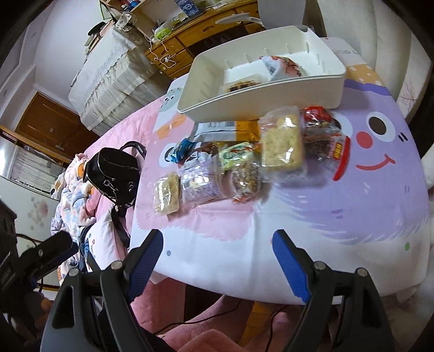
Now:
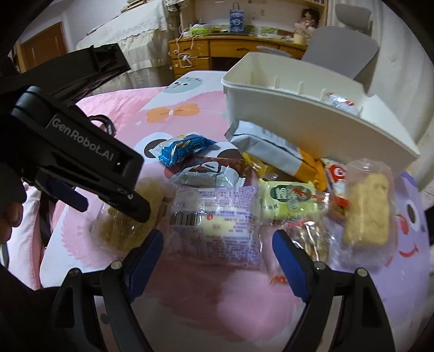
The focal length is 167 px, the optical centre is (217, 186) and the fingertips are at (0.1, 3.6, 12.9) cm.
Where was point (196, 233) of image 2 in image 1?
[191, 189]
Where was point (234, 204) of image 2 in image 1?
[201, 170]
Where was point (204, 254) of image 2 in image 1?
[198, 197]
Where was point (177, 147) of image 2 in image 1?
[176, 152]
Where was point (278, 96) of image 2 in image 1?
[207, 103]
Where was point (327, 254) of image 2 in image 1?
[254, 180]
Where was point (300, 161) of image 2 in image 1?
[235, 132]
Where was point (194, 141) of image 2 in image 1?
[184, 144]
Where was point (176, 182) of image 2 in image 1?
[182, 170]
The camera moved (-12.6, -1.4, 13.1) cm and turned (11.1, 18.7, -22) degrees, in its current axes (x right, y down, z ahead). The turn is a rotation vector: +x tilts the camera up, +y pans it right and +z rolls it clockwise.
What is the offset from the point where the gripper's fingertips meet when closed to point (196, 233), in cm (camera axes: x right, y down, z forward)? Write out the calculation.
In image 1: (191, 189)
Lens distortion: small
With the camera's turn undone = (191, 189) rotated by (-11.1, -18.7, 22) degrees = (124, 201)
Disparity in x = 124 − 196 = -72 px
Pixels from centre = 124 − 217 = -93 px
Depth = (focal length × move right − pixels from centre × move ahead) / disparity = (167 × (-12.6) − (-93) × 13.1) / (-72) = (-2104.2 − (-1218.3)) / (-72) = -885.9 / (-72) = 12.3 cm
Right of the camera ≈ -1.6 cm
Down from the camera ≈ 3.6 cm
From the fingertips = (right, down, depth) − fingertips = (-1.6, 3.6, 12.3) − (0.1, 3.6, 12.9) = (-1.7, 0.0, -0.6) cm
Is that point where the fingertips would close? yes
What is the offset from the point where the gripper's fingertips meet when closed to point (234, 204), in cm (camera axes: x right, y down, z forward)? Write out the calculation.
In image 1: (201, 170)
Lens distortion: small
With the camera's turn undone = (201, 170) rotated by (-11.1, -18.7, 22) degrees = (145, 186)
Disparity in x = 145 − 234 = -89 px
Pixels from centre = 145 − 217 = -72 px
Depth = (focal length × move right − pixels from centre × move ahead) / disparity = (167 × (-12.6) − (-72) × 13.1) / (-89) = (-2104.2 − (-943.2)) / (-89) = -1161 / (-89) = 13.0 cm
Right of the camera = (x − centre x) × depth / focal length = (234 − 217) × 13.0 / 167 = 1.3 cm
Down from the camera = (y − centre y) × depth / focal length = (204 − 186) × 13.0 / 167 = 1.4 cm
From the fingertips = (right, down, depth) − fingertips = (1.3, 1.4, 13.0) − (0.1, 3.6, 12.9) = (1.2, -2.2, 0.1) cm
Is that point where the fingertips would close? no
